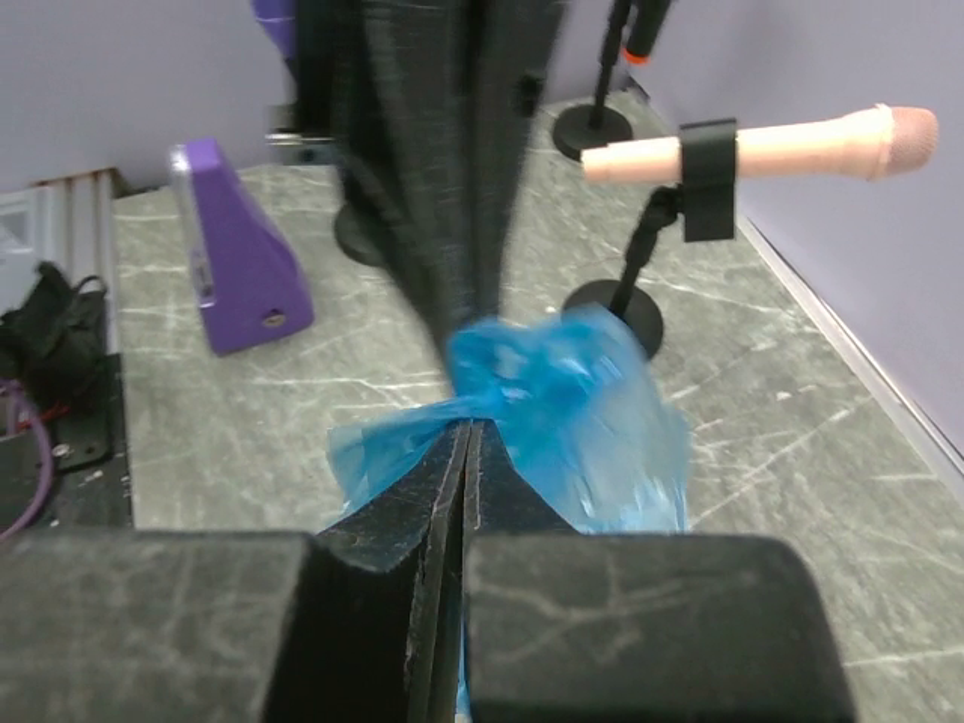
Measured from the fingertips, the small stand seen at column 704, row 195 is 37.1 centimeters away.
